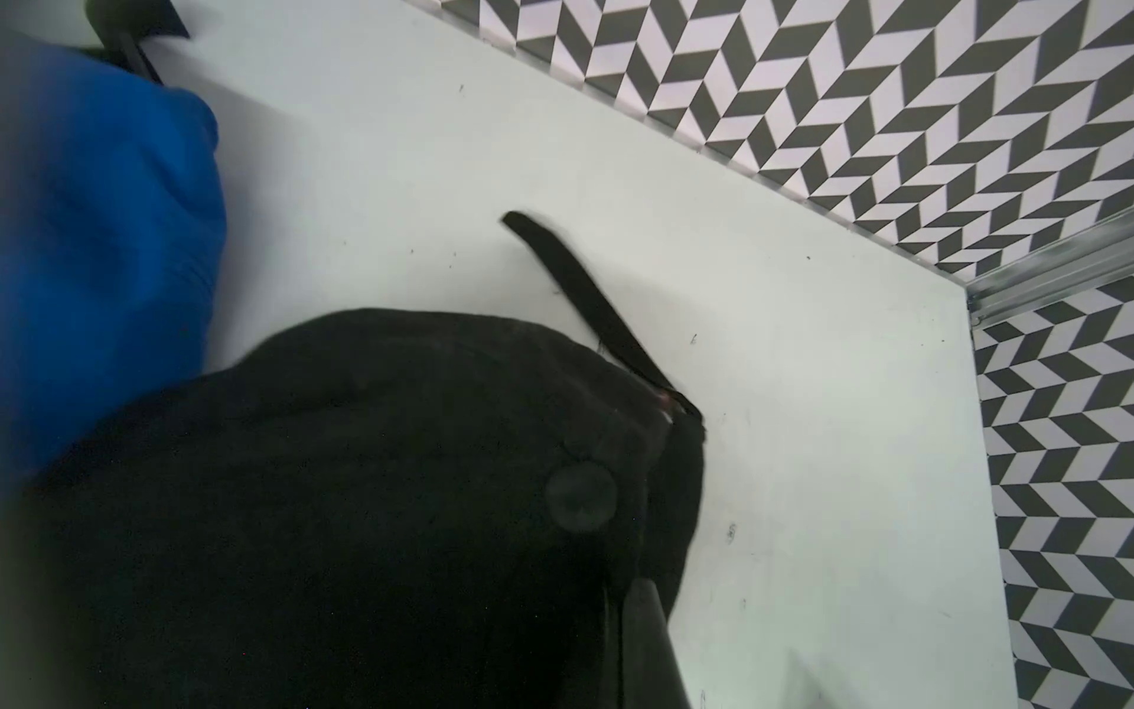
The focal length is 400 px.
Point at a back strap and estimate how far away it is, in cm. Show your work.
Position in the image: (589, 294)
Endpoints: (516, 211), (660, 389)
Size in the image = √((660 − 516)² + (389 − 211)²) = 229 px
Actual size ≈ 13.0 cm
Distance = focal length × actual size ÷ size in the image = 400 × 13.0 ÷ 229 = 22.7 cm
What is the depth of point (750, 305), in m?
0.280
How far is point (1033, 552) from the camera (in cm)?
30.8
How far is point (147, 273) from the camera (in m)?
0.142
